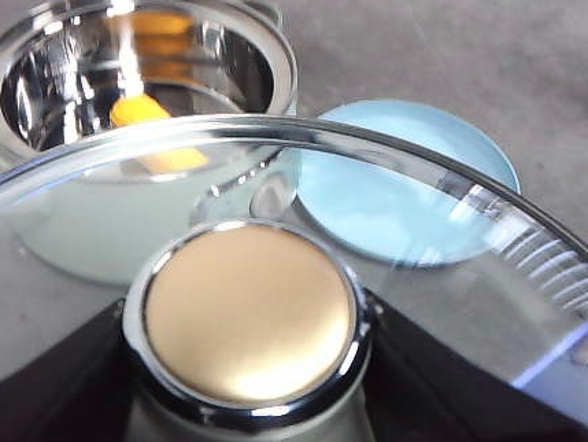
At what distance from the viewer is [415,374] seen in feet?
0.317

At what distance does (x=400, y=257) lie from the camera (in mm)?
470

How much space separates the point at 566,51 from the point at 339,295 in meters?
0.739

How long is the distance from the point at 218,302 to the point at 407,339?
32 millimetres

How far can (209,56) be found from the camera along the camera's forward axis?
0.550 metres

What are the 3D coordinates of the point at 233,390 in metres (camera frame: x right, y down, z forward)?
(-0.009, 0.024, 0.091)

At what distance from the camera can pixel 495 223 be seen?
0.185 metres

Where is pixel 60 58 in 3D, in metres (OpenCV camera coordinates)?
(-0.200, -0.139, 0.515)

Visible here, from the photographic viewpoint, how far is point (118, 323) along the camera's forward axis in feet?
0.363

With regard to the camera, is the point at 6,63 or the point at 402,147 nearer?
the point at 402,147

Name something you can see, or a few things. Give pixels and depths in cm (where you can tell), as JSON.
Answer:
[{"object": "steamer", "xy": [47, 227]}, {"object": "plate", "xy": [402, 185]}, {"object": "corn", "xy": [136, 110], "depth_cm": 49.6}, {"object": "glass lid", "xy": [19, 253]}]

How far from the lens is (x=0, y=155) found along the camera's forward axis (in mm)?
405

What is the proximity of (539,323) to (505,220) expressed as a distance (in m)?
0.029

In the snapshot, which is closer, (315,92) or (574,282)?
(574,282)

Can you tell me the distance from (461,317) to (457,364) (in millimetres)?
391

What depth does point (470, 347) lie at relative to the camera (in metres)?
0.470

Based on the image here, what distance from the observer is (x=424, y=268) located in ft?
1.597

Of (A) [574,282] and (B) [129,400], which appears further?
(A) [574,282]
